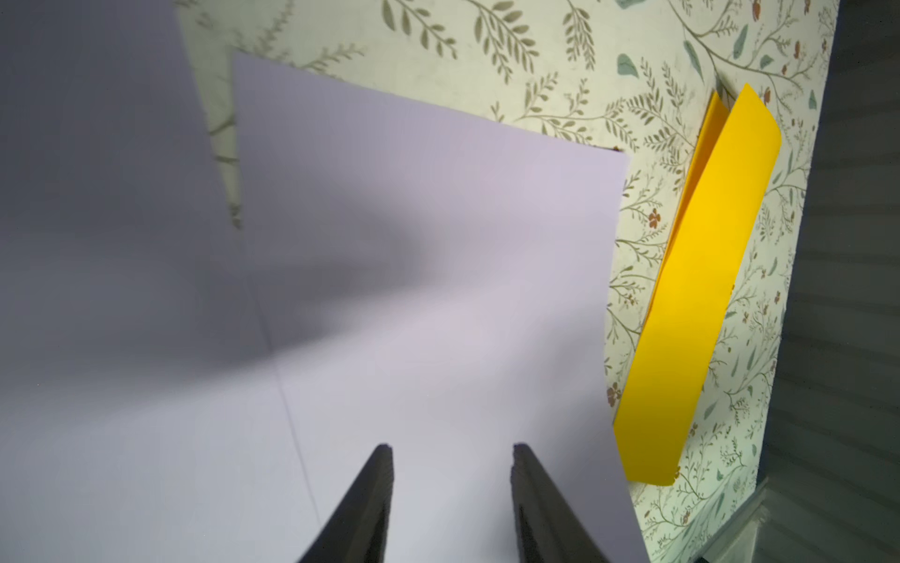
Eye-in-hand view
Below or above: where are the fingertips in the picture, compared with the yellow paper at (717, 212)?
Below.
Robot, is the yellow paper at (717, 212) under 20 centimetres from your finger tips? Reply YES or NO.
NO.
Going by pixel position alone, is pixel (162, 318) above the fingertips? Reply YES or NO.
YES.
